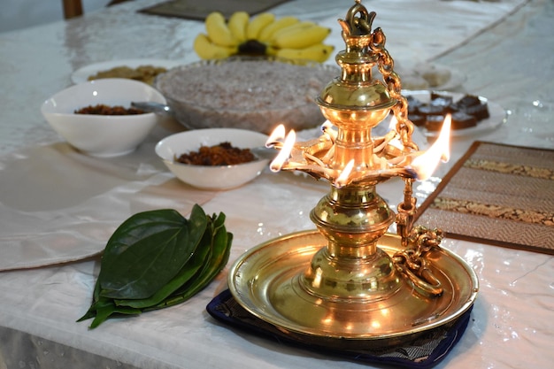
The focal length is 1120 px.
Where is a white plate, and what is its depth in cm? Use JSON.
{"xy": [113, 64], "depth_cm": 179.7}
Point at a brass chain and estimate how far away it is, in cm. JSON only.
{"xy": [390, 80], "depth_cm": 102.5}
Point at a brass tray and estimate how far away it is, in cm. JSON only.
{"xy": [338, 322], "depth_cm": 101.1}
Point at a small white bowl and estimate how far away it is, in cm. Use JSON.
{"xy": [102, 125], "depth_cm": 141.1}
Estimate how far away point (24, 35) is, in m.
2.168
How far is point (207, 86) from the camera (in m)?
1.509
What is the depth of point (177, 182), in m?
1.365
